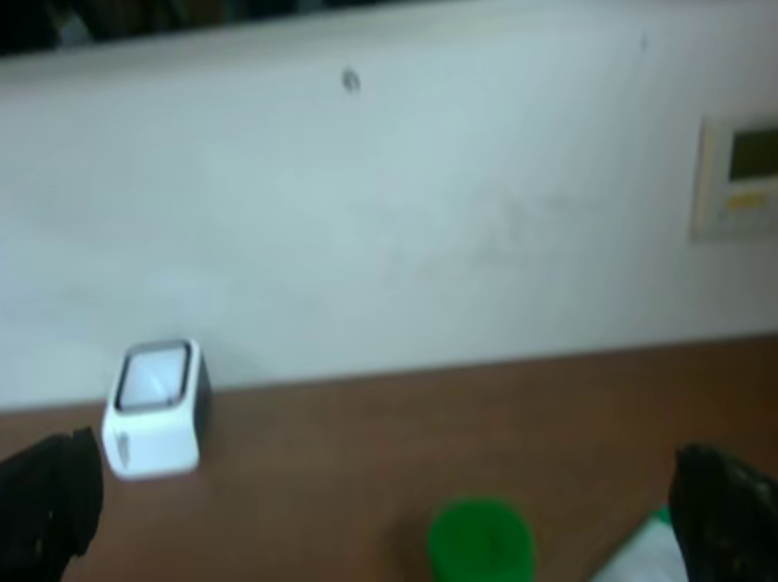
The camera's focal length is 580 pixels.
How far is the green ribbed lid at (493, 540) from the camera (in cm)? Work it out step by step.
True size: about 6.2 cm
Edge pixels: (429, 540), (531, 540)
Apparent size = 531 - 429 = 102 px
Depth = focal length * true size / apparent size = 580 * 6.2 / 102 = 35.3 cm
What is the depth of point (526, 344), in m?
0.667
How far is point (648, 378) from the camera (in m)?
0.614
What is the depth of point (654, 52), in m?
0.533
